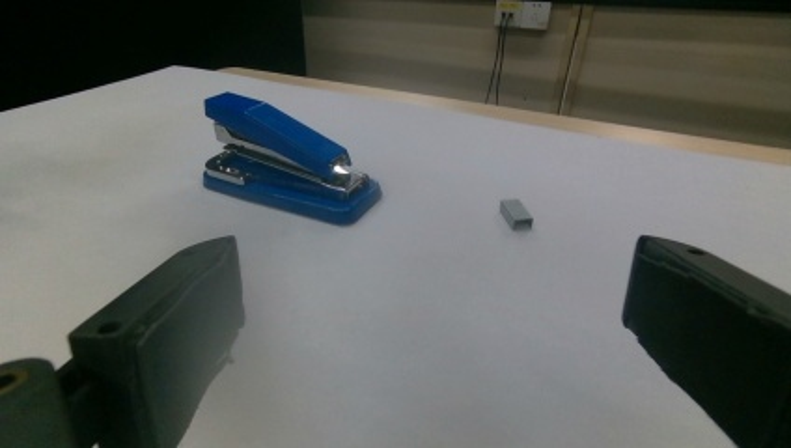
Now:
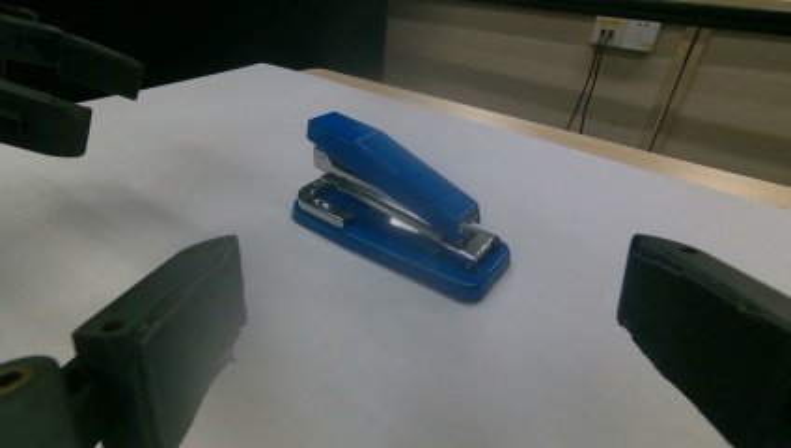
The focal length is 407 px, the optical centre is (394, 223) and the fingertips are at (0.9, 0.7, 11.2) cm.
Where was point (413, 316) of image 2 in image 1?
[300, 239]
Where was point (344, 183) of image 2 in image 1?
[243, 150]
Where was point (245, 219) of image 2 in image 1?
[161, 192]
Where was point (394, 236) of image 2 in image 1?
[286, 184]
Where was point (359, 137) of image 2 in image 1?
[247, 108]
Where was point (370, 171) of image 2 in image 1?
[260, 136]
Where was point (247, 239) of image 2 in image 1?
[163, 206]
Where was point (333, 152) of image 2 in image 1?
[229, 124]
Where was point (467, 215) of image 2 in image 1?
[336, 158]
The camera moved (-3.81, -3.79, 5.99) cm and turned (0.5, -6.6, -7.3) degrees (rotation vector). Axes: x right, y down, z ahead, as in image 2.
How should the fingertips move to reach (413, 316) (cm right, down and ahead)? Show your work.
In image 1: (300, 239)
Lens distortion: small
Without the rotation = (300, 239) rotated by (-0.5, 6.6, 7.3) degrees = (347, 233)
Disparity in y = 233 - 316 = -83 px
Pixels from centre = 233 - 223 = 10 px
Depth = (focal length * move down - pixels from centre * move ahead) / disparity = (407 * (-3.79) - 10 * 5.99) / (-83) = (-1542.53 - 59.9) / (-83) = -1602.43 / (-83) = 19.3 cm
Right of the camera = (x - centre x) * depth / focal length = (413 - 394) * 19.3 / 407 = 0.9 cm
Down from the camera = (y - centre y) * depth / focal length = (316 - 223) * 19.3 / 407 = 4.4 cm
Offset = (right, down, depth) - fingertips = (0.9, 4.4, 19.3) - (0.9, 0.7, 11.2) = (0.0, 3.7, 8.1) cm
If I closed now, would that point be between the fingertips? no
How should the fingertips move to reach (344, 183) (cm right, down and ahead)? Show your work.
In image 1: (243, 150)
Lens distortion: small
Without the rotation = (243, 150) rotated by (-0.5, 6.6, 7.3) degrees = (304, 141)
Disparity in y = 141 - 183 = -42 px
Pixels from centre = 141 - 223 = -82 px
Depth = (focal length * move down - pixels from centre * move ahead) / disparity = (407 * (-3.79) - (-82) * 5.99) / (-42) = (-1542.53 - (-491.18)) / (-42) = -1051.35 / (-42) = 25.0 cm
Right of the camera = (x - centre x) * depth / focal length = (344 - 394) * 25.0 / 407 = -3.1 cm
Down from the camera = (y - centre y) * depth / focal length = (183 - 223) * 25.0 / 407 = -2.5 cm
Offset = (right, down, depth) - fingertips = (-3.1, -2.5, 25.0) - (0.9, 0.7, 11.2) = (-4.0, -3.2, 13.8) cm
If I closed now, would that point be between the fingertips? no
